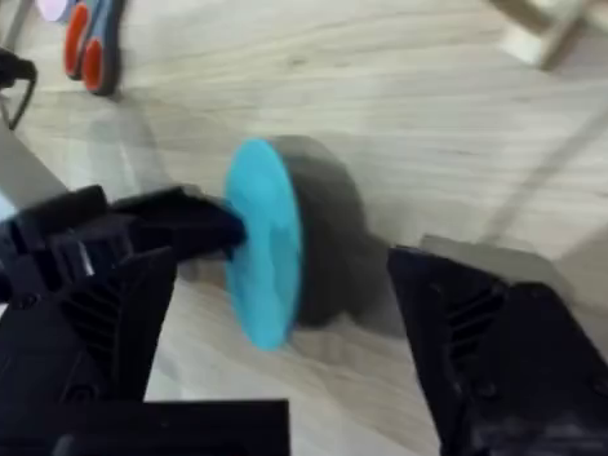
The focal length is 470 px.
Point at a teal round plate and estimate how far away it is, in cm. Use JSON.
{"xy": [265, 264], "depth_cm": 26.2}
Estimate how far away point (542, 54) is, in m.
0.168
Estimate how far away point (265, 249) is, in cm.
26.2
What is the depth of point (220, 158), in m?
0.315
